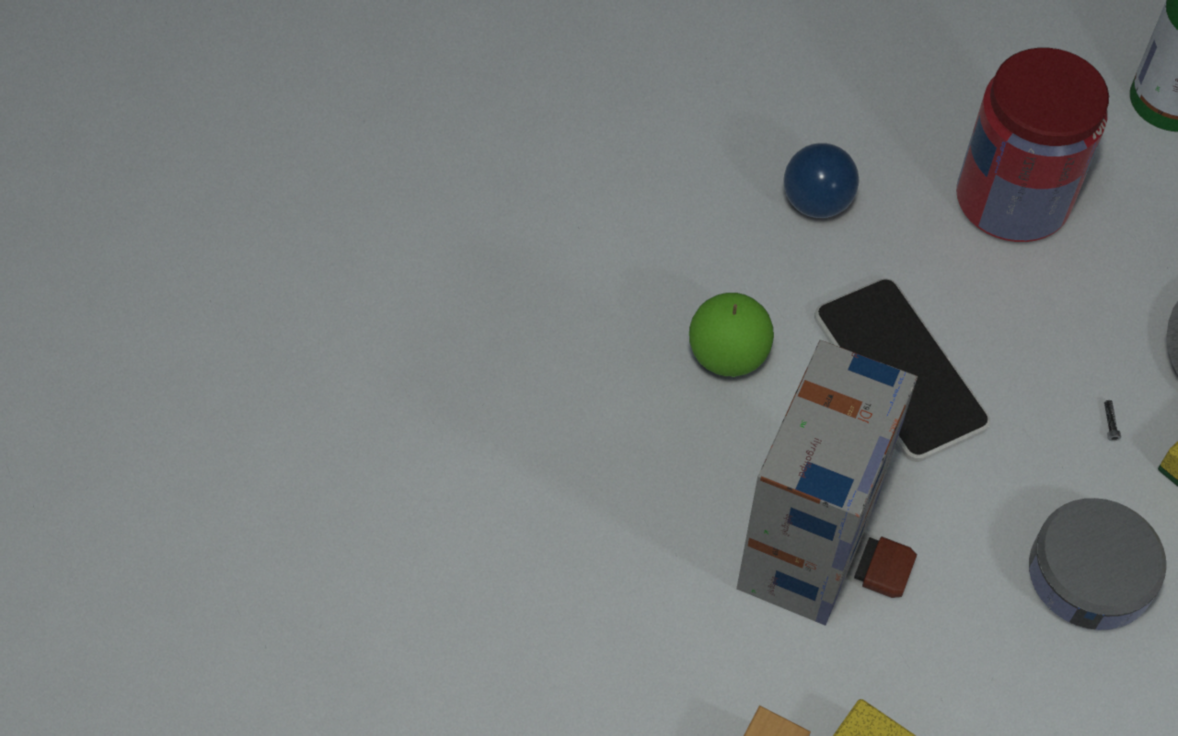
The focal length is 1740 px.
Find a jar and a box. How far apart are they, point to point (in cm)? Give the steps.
Jar: at (1033, 143), depth: about 122.4 cm
Box: at (823, 480), depth: about 102.9 cm
Offset across the image: about 28.5 cm
Depth offset = 122.4 - 102.9 = 19.5 cm
Distance = sqrt(offset across the image^2 + depth offset^2) = sqrt(28.5^2 + 19.5^2) = 34.5 cm
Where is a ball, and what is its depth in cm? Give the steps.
Location: (821, 180)
Edge pixels: (795, 207), (848, 153)
Size in pixels = sqrt((848 - 795)^2 + (207 - 153)^2) = 76 px
Physical size: about 5.6 cm
Depth = focal length * physical size / size in pixels = 1740 * 5.6 / 76 = 128.2 cm
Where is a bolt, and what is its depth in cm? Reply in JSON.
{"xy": [1112, 421], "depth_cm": 123.3}
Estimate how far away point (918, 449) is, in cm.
122.0
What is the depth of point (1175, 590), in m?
1.174
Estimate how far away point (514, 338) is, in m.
1.276
